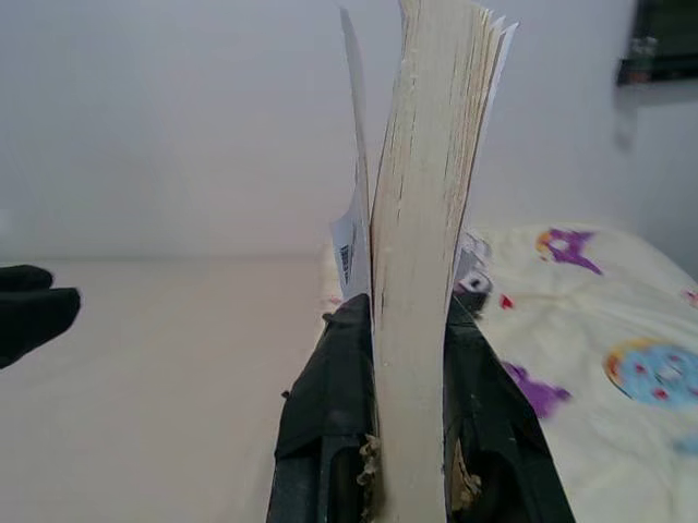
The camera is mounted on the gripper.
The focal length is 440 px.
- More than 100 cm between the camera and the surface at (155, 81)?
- No.
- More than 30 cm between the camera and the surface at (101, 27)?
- Yes.
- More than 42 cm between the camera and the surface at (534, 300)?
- Yes.
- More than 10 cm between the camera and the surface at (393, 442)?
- No.
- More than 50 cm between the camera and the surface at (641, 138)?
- Yes.
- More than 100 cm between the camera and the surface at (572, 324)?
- No.
